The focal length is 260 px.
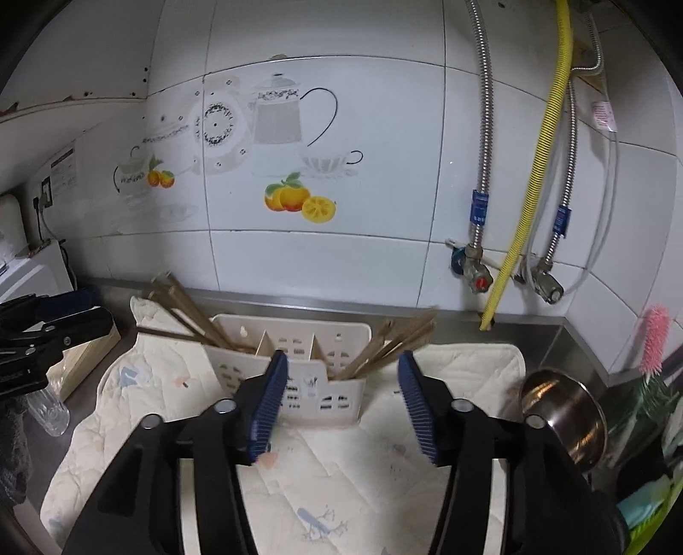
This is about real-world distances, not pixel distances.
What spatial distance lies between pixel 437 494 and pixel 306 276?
1.188 feet

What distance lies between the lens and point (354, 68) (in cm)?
24.1

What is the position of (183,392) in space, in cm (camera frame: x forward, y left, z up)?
(35.1, 25.7, -16.8)

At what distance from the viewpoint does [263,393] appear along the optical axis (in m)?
0.09

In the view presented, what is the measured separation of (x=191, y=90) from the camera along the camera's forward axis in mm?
256

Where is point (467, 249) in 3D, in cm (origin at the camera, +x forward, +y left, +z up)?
(31.8, -16.8, 5.5)

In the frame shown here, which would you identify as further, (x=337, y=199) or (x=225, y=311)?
(x=225, y=311)

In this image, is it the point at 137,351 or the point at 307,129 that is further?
the point at 137,351

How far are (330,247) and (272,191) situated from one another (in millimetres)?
113

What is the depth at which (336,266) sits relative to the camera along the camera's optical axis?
38.3 cm

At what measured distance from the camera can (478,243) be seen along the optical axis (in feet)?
1.00

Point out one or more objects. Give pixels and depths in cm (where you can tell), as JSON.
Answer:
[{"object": "pink brush", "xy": [655, 337]}, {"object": "steel pot", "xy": [564, 419]}, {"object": "clear glass", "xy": [47, 410]}, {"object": "cream plastic utensil caddy", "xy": [316, 384], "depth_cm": 28.1}]

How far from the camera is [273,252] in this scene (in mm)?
382

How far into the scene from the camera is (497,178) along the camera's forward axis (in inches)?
11.32

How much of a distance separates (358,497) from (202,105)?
1.838ft

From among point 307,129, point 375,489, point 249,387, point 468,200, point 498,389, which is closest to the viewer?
point 249,387

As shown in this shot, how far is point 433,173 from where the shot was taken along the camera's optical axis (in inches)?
11.87

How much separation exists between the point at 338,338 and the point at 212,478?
27.8cm
